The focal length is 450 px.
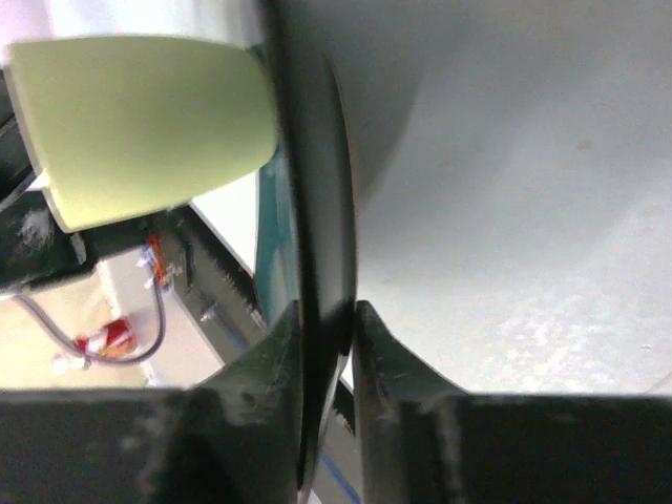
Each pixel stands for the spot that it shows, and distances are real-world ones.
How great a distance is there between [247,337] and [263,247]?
12.6 cm

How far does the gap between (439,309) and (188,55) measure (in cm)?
15.1

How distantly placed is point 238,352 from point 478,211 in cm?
29.2

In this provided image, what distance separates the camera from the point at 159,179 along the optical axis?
0.189 metres

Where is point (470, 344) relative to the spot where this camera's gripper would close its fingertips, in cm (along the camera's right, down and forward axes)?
(5.9, 2.0, 3.8)

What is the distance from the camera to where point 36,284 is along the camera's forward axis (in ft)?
1.275

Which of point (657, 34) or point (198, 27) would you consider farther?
point (198, 27)

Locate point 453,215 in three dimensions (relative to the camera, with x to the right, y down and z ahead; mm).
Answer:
(44, -14, 173)

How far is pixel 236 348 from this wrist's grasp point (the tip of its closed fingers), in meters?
0.275

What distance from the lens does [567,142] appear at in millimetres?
131

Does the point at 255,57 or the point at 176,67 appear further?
the point at 255,57

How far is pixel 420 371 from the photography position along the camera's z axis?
86 millimetres

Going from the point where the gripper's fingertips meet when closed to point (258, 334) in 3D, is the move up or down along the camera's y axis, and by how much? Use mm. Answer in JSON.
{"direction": "down", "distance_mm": 47}

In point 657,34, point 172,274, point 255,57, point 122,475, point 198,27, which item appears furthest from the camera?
point 172,274

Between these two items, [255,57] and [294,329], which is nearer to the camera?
[294,329]

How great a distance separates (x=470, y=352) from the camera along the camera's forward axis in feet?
0.619

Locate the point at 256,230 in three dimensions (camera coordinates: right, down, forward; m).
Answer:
(-0.051, -0.014, 0.291)

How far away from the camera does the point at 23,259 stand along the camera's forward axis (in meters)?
0.378

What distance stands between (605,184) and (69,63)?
0.190m

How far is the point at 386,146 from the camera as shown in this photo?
0.187 m

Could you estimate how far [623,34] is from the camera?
0.369 feet

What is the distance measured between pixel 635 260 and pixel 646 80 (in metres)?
0.048

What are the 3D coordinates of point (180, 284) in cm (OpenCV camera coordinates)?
(-16.4, 3.4, 47.1)

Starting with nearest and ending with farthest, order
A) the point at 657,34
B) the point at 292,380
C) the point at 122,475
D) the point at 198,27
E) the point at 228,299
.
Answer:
1. the point at 122,475
2. the point at 292,380
3. the point at 657,34
4. the point at 198,27
5. the point at 228,299

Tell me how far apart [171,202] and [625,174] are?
173 millimetres

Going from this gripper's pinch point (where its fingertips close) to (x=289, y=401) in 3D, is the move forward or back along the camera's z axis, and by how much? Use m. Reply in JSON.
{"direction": "back", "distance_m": 0.076}

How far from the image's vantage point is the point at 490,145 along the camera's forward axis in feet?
0.494
